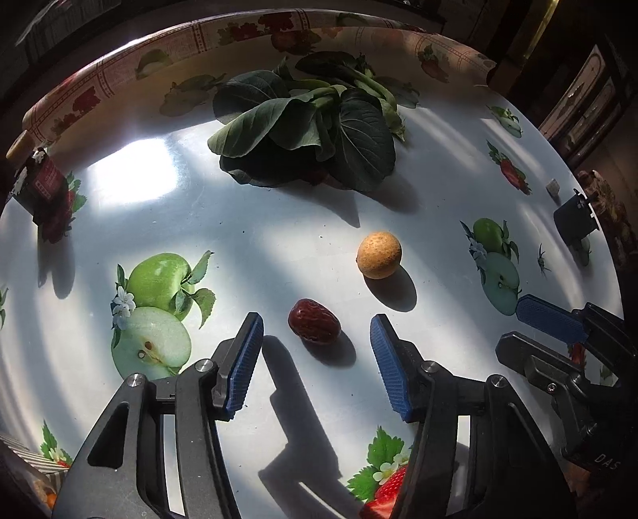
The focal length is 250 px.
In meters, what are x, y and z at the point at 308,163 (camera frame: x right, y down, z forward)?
(-0.006, -0.073, 0.174)

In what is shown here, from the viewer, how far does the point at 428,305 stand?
0.149 meters

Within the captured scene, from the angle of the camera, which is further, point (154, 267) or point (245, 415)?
point (154, 267)

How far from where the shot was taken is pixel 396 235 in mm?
166

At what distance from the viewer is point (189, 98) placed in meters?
0.210

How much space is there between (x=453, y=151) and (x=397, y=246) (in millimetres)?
180

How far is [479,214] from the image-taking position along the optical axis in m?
0.191

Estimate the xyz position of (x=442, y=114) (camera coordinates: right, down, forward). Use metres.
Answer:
(0.172, -0.200, 0.260)

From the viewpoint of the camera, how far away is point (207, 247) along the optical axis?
145 mm

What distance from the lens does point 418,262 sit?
0.526 feet

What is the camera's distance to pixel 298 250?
152mm

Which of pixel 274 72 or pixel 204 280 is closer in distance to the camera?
pixel 204 280

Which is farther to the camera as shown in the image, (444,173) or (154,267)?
(444,173)

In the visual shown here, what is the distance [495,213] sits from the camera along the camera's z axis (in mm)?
198

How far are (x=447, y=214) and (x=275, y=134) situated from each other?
0.150 m

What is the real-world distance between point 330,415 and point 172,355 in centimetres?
9.6

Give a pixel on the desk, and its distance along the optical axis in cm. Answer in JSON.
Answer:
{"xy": [279, 248], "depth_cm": 15.1}

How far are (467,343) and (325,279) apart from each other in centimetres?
11.1
